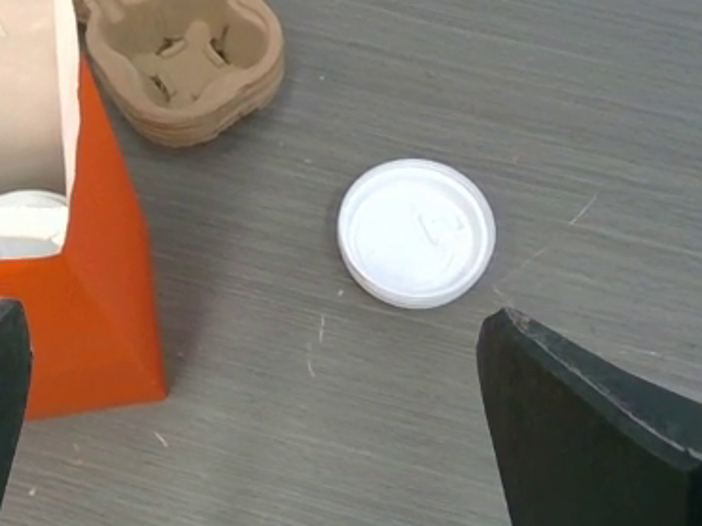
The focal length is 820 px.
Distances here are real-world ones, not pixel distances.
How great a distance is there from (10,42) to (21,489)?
267 millimetres

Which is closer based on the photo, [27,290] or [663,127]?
[27,290]

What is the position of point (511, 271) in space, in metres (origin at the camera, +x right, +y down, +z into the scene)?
(0.098, 0.005, 0.524)

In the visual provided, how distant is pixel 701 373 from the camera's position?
51.5cm

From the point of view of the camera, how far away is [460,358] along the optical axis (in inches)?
19.78

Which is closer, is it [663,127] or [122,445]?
[122,445]

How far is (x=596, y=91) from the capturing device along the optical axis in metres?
0.575

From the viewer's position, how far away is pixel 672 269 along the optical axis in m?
0.536

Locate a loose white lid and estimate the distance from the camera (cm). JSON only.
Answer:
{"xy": [419, 233], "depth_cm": 50.2}

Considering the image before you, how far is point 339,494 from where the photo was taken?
1.537 feet

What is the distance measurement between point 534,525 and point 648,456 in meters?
0.040

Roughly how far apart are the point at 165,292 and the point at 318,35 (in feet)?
0.699

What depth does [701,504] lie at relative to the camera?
0.079m

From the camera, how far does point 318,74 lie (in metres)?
0.559

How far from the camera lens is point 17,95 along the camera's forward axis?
332 mm

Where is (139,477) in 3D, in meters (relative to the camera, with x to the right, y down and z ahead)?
(-0.121, 0.121, 0.459)

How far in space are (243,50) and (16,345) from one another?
391 millimetres

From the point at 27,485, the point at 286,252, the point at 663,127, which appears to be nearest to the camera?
the point at 27,485
